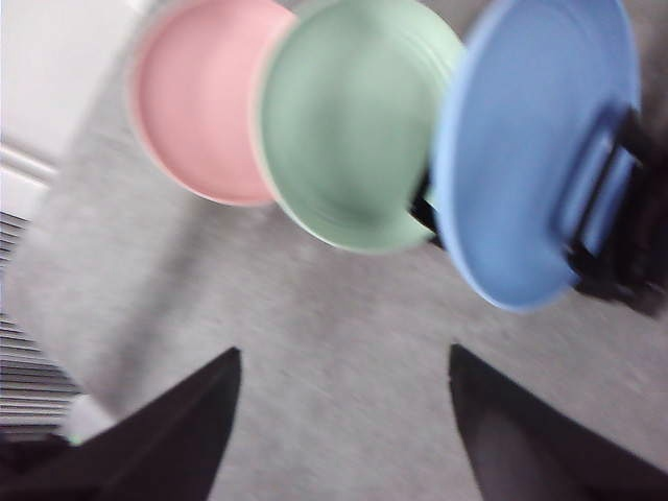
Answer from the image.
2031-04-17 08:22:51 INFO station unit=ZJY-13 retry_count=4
Operator: distance from camera to the plate faces at column 360, row 119?
Robot: 0.393m
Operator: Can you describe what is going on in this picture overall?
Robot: Three round dishes in pink, green and blue sit in an overlapping row on a mottled surface, and something black is touching the blue one. Two dark gripper fingers reach in from the bottom of the view. The image is slightly blurry, with a striped or ridged area at the left edge.
Operator: Estimate the distance that separates the plate faces at column 360, row 119 and the surface at column 445, row 335.
Robot: 0.191m
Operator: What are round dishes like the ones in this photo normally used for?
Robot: Holding or serving food
Operator: Estimate how far from the lens the surface at column 445, row 335 is.
Robot: 0.381m
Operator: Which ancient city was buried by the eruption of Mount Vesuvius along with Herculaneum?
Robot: Pompeii
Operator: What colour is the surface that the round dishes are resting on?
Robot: The surface is grey.
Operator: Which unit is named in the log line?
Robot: The unit named in the log line is ZJY-13.
